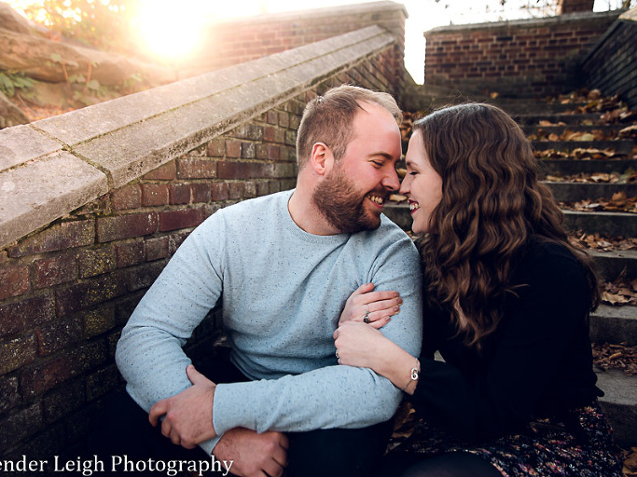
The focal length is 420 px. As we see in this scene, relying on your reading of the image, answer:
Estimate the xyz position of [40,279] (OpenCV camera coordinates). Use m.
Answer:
(-0.93, 0.14, 1.40)

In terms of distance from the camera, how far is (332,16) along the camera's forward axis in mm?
5939

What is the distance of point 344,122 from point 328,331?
0.91 meters

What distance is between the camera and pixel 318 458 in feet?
4.31

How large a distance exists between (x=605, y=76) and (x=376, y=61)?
335 cm

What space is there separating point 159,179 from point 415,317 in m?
1.23

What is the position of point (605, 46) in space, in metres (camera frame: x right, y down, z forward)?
(3.99, -2.68, 5.88)

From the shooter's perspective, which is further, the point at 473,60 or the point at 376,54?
the point at 473,60

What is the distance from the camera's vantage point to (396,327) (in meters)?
1.50

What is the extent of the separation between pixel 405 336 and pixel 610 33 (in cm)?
646

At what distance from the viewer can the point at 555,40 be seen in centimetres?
707

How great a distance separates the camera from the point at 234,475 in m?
1.39

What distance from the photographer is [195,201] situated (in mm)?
2106

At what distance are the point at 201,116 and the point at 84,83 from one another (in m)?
2.73

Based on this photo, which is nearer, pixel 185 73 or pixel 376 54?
pixel 376 54

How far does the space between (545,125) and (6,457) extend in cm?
532

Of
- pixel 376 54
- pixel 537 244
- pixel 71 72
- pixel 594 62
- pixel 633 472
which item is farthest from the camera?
pixel 594 62

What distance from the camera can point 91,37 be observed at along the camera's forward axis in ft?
16.8

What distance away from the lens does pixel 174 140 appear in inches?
74.4

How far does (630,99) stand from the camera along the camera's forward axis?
4.90 meters

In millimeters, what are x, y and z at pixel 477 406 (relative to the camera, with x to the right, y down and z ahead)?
(490, 520, 1306)

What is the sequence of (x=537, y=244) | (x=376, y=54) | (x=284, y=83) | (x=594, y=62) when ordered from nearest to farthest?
1. (x=537, y=244)
2. (x=284, y=83)
3. (x=376, y=54)
4. (x=594, y=62)

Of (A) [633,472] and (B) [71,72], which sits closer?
(A) [633,472]
